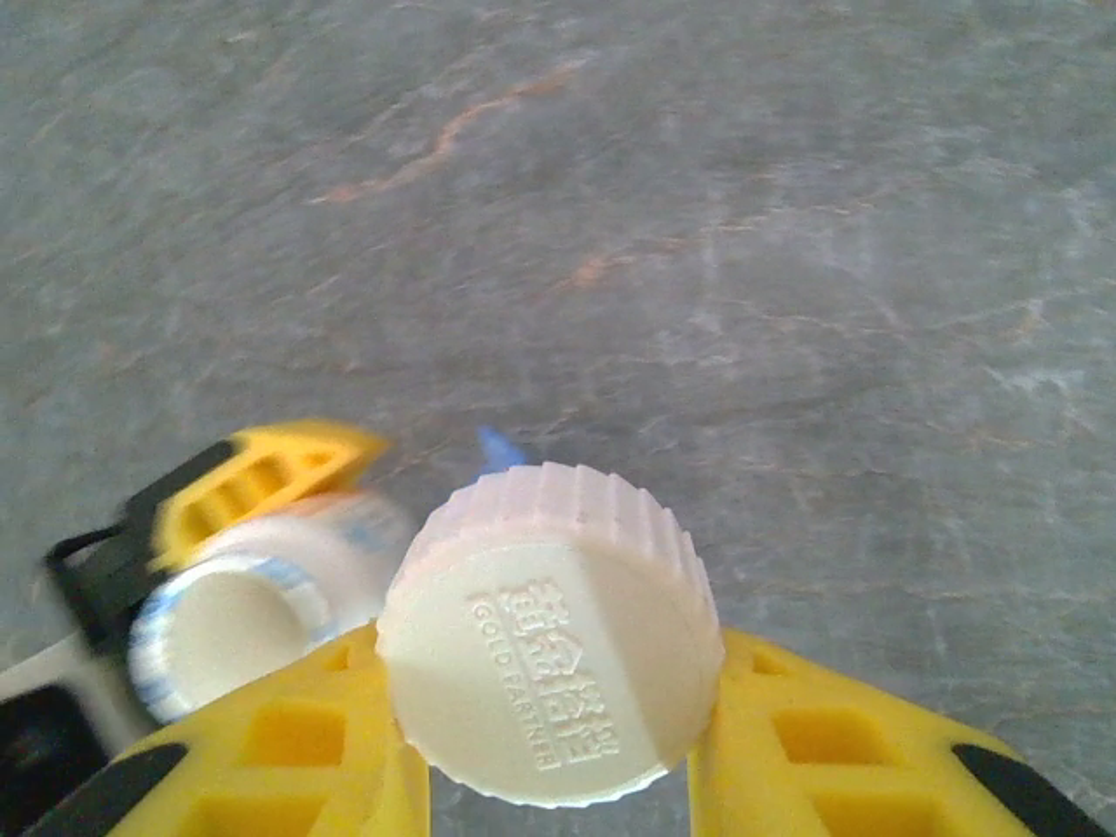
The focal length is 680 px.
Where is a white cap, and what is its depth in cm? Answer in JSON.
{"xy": [551, 649], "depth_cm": 7.8}
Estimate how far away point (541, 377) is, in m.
0.362
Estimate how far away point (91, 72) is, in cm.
47.9
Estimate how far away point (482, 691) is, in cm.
8.1
